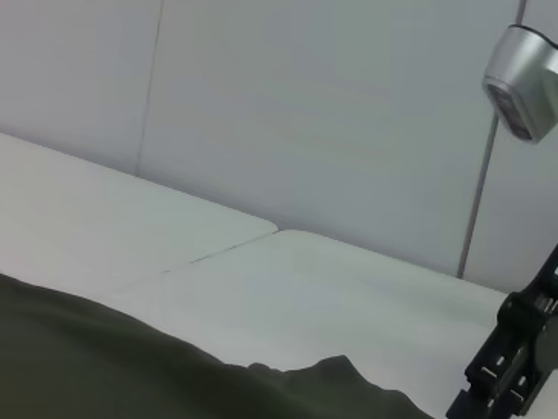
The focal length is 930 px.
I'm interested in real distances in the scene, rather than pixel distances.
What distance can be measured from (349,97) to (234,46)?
13.7 centimetres

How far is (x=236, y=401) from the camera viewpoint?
527mm

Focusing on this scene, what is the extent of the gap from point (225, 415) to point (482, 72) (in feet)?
1.478

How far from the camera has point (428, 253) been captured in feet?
2.920

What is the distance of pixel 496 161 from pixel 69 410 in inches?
18.98

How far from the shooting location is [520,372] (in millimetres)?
559

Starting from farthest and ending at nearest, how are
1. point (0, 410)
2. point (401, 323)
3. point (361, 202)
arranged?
point (361, 202) → point (401, 323) → point (0, 410)

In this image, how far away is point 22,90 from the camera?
1084 millimetres

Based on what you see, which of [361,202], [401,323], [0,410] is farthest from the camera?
[361,202]

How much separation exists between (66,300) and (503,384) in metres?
0.295

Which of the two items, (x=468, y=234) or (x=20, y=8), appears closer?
(x=468, y=234)

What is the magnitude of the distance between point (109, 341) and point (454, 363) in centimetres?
25.0

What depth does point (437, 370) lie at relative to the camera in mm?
660

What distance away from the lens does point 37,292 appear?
65.0 centimetres

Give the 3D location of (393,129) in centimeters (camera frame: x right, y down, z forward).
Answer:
(11.0, -7.7, 88.8)

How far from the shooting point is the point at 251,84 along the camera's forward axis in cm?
95.0

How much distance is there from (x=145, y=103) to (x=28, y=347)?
1.593 ft

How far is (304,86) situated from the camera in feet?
3.025

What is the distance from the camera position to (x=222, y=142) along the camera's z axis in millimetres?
978

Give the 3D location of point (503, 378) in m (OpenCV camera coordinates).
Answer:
(0.129, 0.097, 0.542)

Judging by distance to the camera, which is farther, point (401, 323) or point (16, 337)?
point (401, 323)

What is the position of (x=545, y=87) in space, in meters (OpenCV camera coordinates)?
(0.165, -0.076, 0.577)

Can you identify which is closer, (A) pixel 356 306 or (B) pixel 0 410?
(B) pixel 0 410
